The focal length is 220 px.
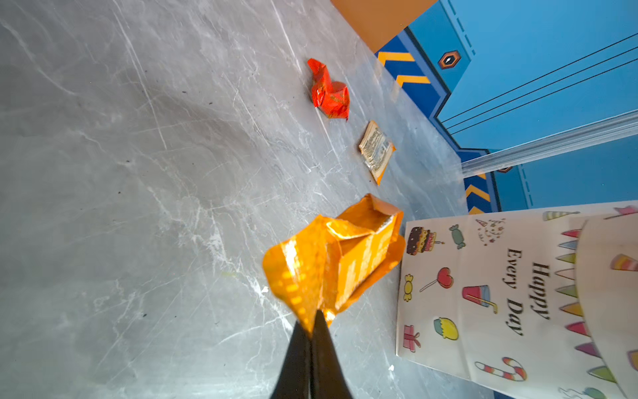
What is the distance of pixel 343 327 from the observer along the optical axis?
290 mm

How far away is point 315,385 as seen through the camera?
60mm

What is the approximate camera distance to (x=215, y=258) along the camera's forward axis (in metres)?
0.208

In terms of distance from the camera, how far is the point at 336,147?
360mm

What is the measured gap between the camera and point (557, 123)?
65.2cm

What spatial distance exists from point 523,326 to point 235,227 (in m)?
0.311

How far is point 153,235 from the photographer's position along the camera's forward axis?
0.182 metres

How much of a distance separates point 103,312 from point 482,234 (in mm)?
409

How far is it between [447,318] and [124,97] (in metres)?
0.424

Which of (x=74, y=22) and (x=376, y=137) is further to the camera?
(x=376, y=137)

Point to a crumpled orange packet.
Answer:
(338, 262)

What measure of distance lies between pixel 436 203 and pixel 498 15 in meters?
0.384

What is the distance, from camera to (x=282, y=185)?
0.275 meters

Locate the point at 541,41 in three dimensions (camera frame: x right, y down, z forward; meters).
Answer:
(0.492, -0.307, 0.476)

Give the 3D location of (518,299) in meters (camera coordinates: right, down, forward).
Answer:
(0.224, 0.104, 0.240)

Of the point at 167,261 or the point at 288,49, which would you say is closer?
the point at 167,261

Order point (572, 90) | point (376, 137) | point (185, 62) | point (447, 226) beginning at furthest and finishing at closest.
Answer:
point (572, 90), point (376, 137), point (447, 226), point (185, 62)

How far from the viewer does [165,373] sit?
169 millimetres
